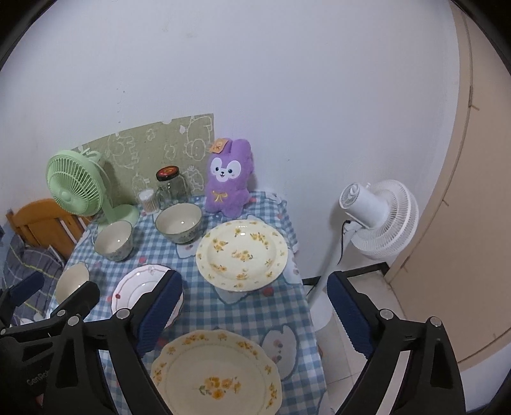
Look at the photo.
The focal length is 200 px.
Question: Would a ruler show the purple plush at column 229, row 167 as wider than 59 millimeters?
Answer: Yes.

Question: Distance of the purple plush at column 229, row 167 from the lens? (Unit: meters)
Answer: Close to 0.516 meters.

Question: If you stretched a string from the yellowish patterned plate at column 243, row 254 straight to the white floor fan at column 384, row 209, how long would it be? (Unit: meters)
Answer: Somewhere around 0.461 meters.

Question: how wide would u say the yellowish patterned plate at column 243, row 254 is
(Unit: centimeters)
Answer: 20.4 centimeters wide.

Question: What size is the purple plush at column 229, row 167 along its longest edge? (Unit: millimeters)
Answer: Estimated 217 millimeters.

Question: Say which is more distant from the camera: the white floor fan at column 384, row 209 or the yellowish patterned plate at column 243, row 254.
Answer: It's the white floor fan.

